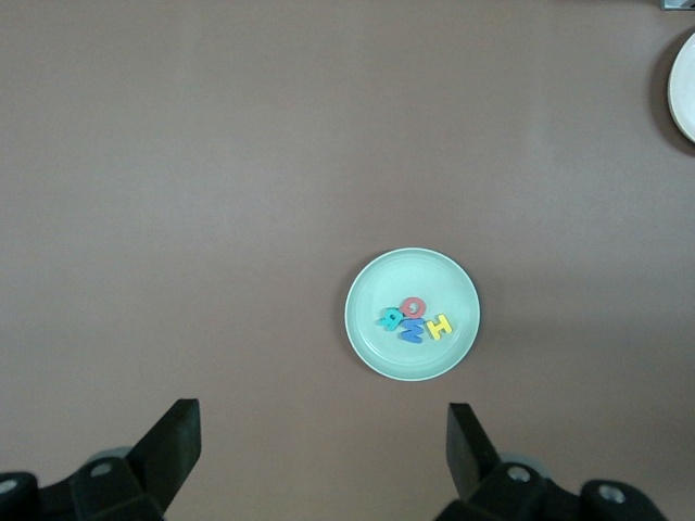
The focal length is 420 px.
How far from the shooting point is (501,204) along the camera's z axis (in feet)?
2.07

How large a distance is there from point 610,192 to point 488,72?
0.26 m

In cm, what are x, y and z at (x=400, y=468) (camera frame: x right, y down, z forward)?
(7.8, 32.2, 66.4)

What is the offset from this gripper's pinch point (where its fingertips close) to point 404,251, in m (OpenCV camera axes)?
(0.088, -0.082, 0.451)

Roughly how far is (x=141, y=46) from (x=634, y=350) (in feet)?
2.88

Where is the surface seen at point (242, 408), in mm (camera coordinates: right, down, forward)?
(-170, 225, 657)

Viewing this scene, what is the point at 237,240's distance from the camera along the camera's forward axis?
2.090ft

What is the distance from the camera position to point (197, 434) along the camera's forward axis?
14.8 centimetres

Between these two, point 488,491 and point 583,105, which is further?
point 583,105

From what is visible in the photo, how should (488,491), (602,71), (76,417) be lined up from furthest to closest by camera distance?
(76,417), (602,71), (488,491)

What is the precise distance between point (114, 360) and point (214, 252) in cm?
23.4

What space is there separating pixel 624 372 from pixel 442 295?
315mm

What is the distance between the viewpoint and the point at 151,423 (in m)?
0.66

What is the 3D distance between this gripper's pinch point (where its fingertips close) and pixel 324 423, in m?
0.53

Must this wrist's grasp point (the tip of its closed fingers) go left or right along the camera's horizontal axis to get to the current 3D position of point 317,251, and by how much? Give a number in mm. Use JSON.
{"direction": "left", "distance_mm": 40}

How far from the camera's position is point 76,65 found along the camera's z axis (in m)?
0.62

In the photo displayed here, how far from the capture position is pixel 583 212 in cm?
63.3

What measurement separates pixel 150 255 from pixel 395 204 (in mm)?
381

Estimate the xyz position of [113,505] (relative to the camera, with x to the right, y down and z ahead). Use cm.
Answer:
(-4.9, 5.0, 8.7)

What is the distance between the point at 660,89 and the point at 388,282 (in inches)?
19.50

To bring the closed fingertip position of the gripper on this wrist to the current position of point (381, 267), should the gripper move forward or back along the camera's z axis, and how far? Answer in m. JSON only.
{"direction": "forward", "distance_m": 0.467}

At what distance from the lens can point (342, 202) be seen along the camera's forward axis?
632 millimetres

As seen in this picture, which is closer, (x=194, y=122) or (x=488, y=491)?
(x=488, y=491)

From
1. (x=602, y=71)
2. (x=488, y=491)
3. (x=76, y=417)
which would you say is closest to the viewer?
(x=488, y=491)

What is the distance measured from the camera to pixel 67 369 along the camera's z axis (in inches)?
25.71

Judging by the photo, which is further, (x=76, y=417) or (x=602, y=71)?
(x=76, y=417)

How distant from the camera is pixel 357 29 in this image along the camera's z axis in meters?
0.61
